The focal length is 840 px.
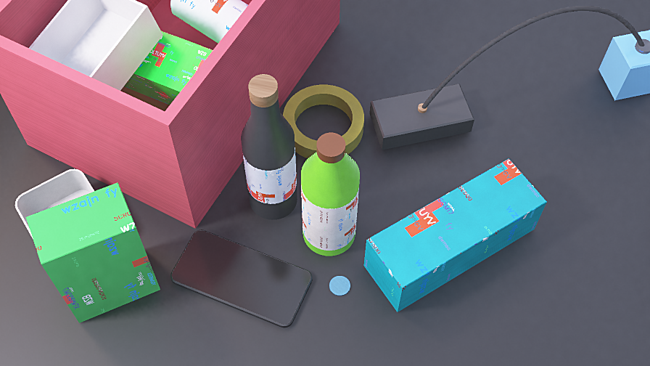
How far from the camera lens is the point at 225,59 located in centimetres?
90.9

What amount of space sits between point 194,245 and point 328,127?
243 mm

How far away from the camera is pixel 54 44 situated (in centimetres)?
101.4

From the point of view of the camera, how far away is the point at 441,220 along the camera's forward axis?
0.968m

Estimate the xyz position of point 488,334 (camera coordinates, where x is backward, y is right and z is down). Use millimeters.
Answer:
(-971, 188, 174)

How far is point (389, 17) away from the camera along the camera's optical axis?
4.002ft

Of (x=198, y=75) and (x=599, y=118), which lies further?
(x=599, y=118)

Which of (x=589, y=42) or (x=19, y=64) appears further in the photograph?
(x=589, y=42)

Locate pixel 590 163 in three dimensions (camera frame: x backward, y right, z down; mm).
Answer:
(-1092, 343, -25)

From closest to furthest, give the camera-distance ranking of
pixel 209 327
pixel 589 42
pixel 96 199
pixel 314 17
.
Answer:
pixel 96 199 < pixel 209 327 < pixel 314 17 < pixel 589 42

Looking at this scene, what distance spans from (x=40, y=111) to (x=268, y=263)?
32.2cm

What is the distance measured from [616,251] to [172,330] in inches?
21.24

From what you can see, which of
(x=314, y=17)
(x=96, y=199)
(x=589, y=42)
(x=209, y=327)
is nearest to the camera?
(x=96, y=199)

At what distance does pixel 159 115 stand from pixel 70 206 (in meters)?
0.134

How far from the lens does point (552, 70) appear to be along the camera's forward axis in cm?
117.1

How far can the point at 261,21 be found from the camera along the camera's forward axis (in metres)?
0.955

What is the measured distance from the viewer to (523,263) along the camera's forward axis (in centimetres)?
101.8

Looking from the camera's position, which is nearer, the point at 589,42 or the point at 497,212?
the point at 497,212

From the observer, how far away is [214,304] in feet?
3.241

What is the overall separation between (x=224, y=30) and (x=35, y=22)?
0.766 ft

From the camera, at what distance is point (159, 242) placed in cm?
103.0

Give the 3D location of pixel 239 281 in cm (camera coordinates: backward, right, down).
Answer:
(-99.4, -10.0, 11.6)

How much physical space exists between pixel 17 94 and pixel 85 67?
0.291ft
